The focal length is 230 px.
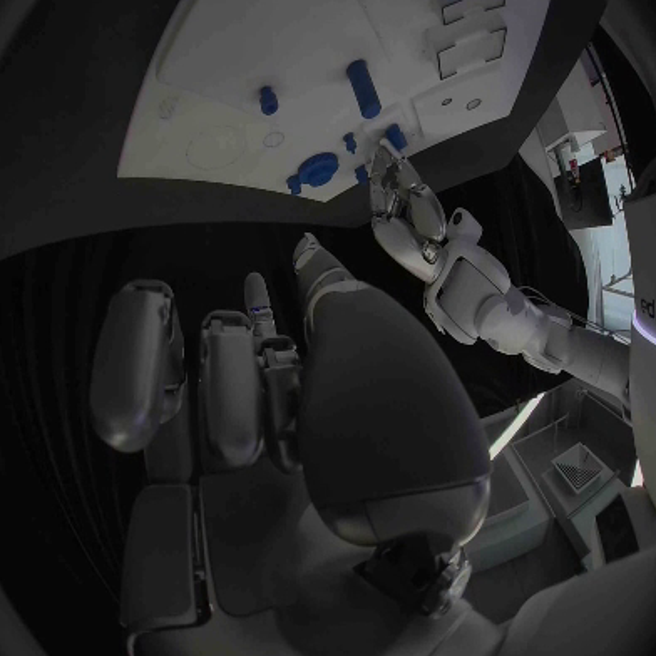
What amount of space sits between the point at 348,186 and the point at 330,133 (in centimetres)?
20.2

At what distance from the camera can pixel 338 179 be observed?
375 millimetres

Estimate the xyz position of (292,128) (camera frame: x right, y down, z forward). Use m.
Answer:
(-0.036, -0.168, 0.197)

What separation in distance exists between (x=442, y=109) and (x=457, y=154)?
0.788ft

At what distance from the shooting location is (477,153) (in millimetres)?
395

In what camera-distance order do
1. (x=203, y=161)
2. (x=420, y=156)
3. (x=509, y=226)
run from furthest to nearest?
1. (x=509, y=226)
2. (x=420, y=156)
3. (x=203, y=161)

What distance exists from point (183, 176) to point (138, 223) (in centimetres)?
11.0

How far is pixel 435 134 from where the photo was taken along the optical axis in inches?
11.11

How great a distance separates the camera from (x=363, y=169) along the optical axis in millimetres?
341

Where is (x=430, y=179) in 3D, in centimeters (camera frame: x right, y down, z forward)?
(28.3, -31.7, 52.2)

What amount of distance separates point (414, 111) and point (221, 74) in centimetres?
23.0

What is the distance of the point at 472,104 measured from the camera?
20.2cm

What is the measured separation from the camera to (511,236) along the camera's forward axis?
102.6 cm

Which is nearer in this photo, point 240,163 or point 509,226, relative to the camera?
point 240,163

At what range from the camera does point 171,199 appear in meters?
0.226

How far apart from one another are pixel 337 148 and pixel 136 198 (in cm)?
26.1

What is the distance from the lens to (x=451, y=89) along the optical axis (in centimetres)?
17.4

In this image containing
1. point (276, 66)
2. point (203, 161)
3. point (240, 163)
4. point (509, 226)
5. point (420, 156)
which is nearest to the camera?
point (276, 66)

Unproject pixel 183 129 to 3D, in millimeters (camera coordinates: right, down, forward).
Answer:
(-121, -135, 135)

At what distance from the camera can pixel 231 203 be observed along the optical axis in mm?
313

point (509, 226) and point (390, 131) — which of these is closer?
point (390, 131)

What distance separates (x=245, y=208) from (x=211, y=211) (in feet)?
0.205

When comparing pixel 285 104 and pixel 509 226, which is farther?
pixel 509 226
